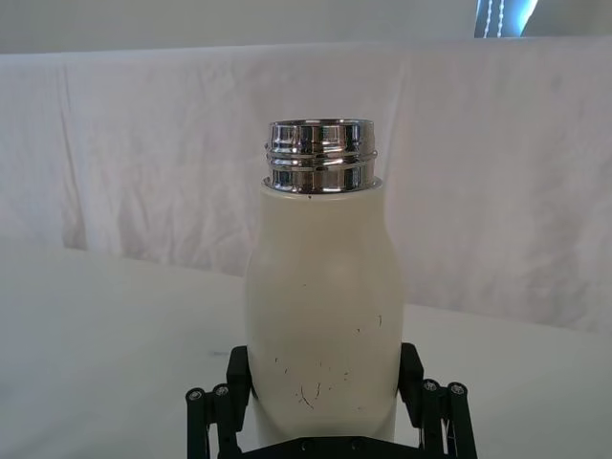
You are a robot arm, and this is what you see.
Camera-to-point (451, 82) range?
The depth is 0.428 m.

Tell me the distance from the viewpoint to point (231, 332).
Around 0.406 m.

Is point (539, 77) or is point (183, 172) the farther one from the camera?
Point (183, 172) sits farther back.

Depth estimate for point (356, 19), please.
The depth is 0.660 m.

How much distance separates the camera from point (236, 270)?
It's 0.603 m away.

